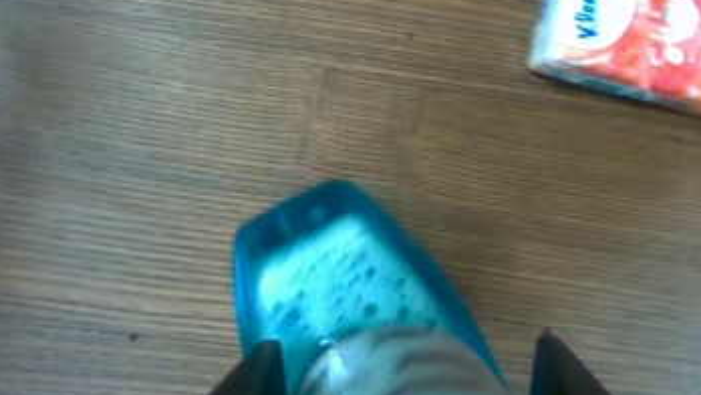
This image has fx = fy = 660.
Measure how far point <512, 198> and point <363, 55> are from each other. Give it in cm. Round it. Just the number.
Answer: 8
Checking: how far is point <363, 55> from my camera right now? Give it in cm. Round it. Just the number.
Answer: 24
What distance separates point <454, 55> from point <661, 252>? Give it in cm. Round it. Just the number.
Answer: 11
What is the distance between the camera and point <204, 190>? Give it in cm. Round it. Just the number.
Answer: 24
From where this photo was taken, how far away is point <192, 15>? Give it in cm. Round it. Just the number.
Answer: 23
